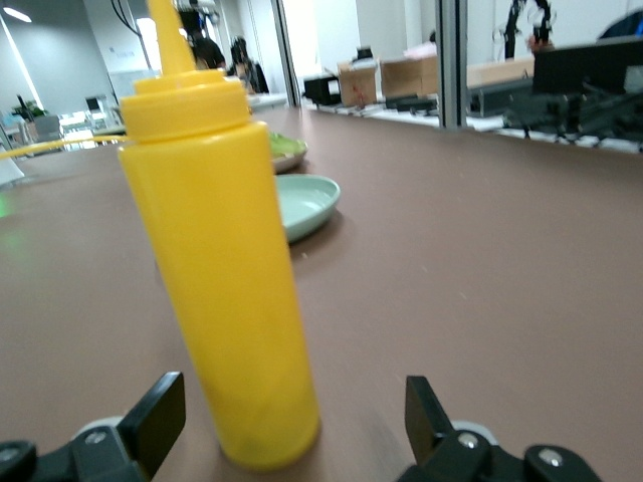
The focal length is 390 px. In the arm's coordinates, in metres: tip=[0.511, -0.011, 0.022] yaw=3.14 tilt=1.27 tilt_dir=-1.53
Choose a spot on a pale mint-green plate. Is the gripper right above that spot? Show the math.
Pale mint-green plate: at (306, 201)
Going straight down, the gripper lands at: (298, 384)
Error right in the image ≈ -0.008 m, ignoring height (the point only appears right of the landing spot because of the viewpoint)
Error up in the image ≈ 0.310 m
Image right, in the arm's axes = (cos(yaw), sin(yaw)) = (cos(3.14), sin(3.14)) = (-1.000, 0.002)
Image up, in the arm's axes = (-sin(yaw), cos(yaw)) = (-0.002, -1.000)
Move = error right × image right + error up × image up = -0.008 × (-1.000, 0.002) + 0.310 × (-0.002, -1.000) = (0.007, -0.310) m
New position = tip + move = (0.511, -0.011) + (0.007, -0.310) = (0.518, -0.321) m
Length of the move = √(0.007² + (-0.310)²) = 0.310 m
Lined up (within 0.02 m)? 0.310 ≥ 0.02, so no
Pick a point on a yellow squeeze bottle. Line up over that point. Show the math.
Yellow squeeze bottle: at (216, 272)
Going straight down, the gripper lands at: (298, 384)
Error right in the image ≈ -0.011 m
Error up in the image ≈ -0.023 m, ignoring height (the point only appears above the landing spot because of the viewpoint)
Image right, in the arm's axes = (cos(yaw), sin(yaw)) = (cos(3.14), sin(3.14)) = (-1.000, 0.002)
Image up, in the arm's axes = (-sin(yaw), cos(yaw)) = (-0.002, -1.000)
Move = error right × image right + error up × image up = -0.011 × (-1.000, 0.002) + (-0.023) × (-0.002, -1.000) = (0.011, 0.023) m
New position = tip + move = (0.511, -0.011) + (0.011, 0.023) = (0.522, 0.012) m
Length of the move = √(0.011² + 0.023²) = 0.025 m
Lined up before the move (within 0.02 m)? 0.025 ≥ 0.02, so no
